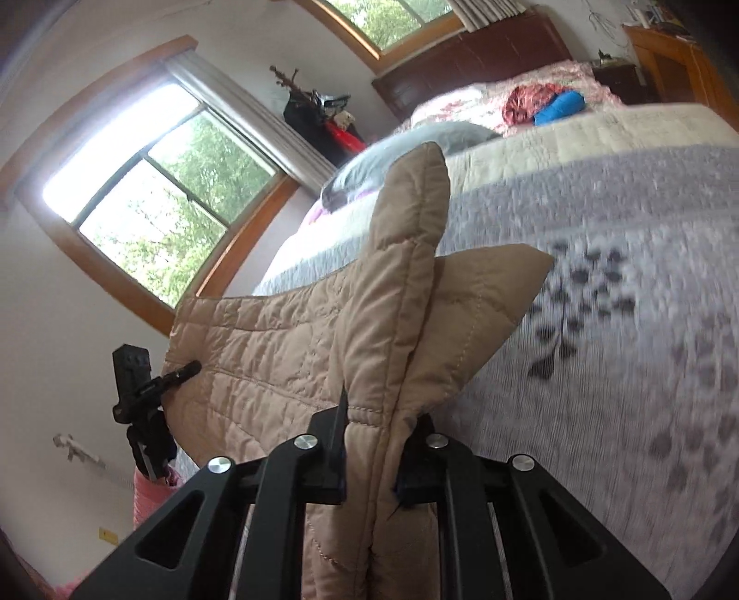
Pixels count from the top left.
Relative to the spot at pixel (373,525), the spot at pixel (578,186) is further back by 20.8 centimeters.
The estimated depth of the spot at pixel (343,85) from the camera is 211.5 centimeters.
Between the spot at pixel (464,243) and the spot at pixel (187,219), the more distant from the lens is the spot at pixel (187,219).
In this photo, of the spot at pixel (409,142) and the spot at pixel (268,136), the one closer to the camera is the spot at pixel (409,142).
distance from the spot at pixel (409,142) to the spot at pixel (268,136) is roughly 138.2 centimeters
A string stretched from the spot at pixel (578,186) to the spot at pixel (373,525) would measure 43.6 centimeters.
